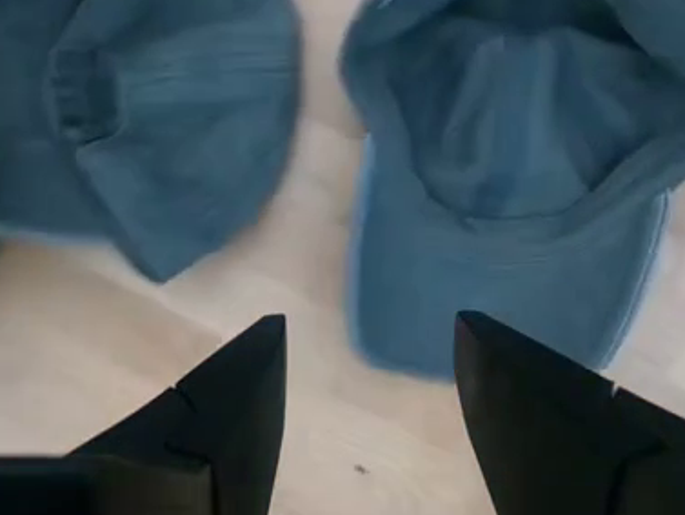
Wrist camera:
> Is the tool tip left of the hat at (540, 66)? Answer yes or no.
Yes.
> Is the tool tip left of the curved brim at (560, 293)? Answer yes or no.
Yes.
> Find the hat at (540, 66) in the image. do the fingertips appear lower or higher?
Lower.
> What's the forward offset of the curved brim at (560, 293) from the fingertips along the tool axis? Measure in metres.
Approx. 0.184m.
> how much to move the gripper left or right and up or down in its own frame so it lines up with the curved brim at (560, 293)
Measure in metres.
0.122m right, then 0.082m down.
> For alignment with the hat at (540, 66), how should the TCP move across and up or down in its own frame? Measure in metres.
0.109m right, then 0.032m up.
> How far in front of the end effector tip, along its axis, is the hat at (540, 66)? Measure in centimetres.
Approx. 22.0cm.
